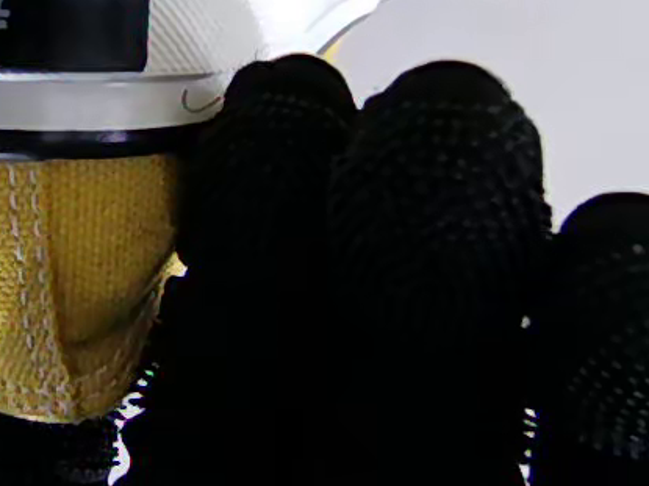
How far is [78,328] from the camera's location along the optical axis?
0.110 m

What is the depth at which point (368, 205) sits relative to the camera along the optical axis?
98mm

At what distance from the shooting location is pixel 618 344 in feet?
0.319

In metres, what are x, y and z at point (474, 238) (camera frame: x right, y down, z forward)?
(0.015, -0.001, 0.097)

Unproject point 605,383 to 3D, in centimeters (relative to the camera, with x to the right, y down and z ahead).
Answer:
(2.8, 1.4, 9.9)

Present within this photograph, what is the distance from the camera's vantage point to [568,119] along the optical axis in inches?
14.44

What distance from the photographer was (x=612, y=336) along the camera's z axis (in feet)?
0.319

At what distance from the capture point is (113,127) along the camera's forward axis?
105mm

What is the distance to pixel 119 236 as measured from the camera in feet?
0.361

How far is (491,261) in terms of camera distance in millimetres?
99

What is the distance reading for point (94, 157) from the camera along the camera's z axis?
10.5 centimetres

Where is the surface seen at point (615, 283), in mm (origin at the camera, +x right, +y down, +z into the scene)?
(29, 4, 97)
